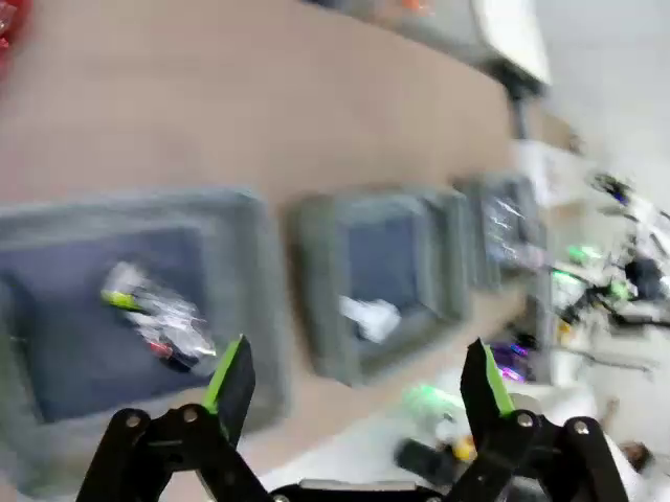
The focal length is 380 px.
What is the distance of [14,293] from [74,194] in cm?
10.9

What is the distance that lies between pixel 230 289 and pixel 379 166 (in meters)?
0.386

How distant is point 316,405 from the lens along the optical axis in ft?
1.739

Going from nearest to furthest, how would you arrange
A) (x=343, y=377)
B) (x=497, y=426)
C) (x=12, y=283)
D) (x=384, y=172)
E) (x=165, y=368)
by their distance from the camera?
(x=497, y=426)
(x=12, y=283)
(x=165, y=368)
(x=343, y=377)
(x=384, y=172)

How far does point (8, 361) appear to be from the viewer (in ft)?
0.793

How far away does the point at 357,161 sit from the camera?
0.629 meters

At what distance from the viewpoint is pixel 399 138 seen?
693mm

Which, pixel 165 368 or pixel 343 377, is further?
pixel 343 377

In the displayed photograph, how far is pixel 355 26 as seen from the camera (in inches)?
24.52

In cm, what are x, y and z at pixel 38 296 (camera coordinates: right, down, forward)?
(-25.6, 3.3, 26.7)

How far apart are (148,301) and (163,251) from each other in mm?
53

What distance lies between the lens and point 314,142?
55.1cm

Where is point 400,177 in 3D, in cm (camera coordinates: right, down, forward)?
(13.8, -15.7, 70.5)

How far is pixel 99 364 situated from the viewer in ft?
1.007

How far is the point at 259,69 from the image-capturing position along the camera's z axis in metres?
0.469

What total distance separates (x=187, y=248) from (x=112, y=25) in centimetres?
26.6

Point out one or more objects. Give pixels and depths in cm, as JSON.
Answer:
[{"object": "wad", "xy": [369, 315], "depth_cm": 57.5}, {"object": "dark can", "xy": [158, 315], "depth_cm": 34.9}]

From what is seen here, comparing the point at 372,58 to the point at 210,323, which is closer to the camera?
the point at 210,323
